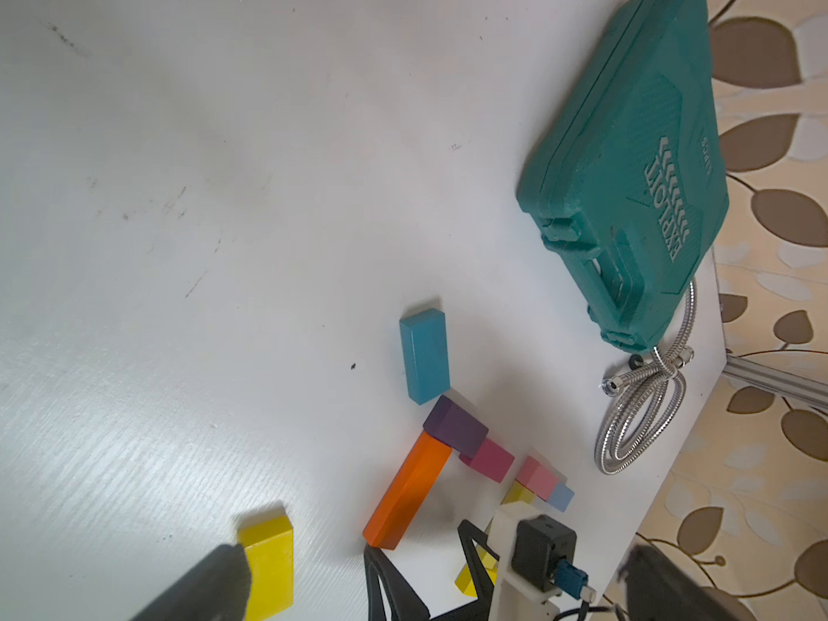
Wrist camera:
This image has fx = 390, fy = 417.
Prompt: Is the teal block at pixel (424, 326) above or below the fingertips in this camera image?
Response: above

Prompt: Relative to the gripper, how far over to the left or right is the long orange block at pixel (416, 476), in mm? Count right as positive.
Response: -15

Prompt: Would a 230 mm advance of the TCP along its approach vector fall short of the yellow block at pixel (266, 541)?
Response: no

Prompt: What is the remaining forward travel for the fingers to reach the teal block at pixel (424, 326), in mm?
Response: 176

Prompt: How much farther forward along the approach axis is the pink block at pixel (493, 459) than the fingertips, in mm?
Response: 209

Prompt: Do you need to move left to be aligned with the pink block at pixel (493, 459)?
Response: no

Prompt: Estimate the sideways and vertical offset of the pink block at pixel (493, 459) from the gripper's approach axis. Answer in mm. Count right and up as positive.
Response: 52, -158

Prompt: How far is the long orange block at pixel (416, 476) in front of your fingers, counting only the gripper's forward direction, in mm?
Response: 164

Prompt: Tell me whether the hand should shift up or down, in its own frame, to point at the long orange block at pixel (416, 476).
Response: down

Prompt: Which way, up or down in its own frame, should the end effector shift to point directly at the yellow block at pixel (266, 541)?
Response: down

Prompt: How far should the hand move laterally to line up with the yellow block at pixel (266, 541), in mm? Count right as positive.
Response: -104

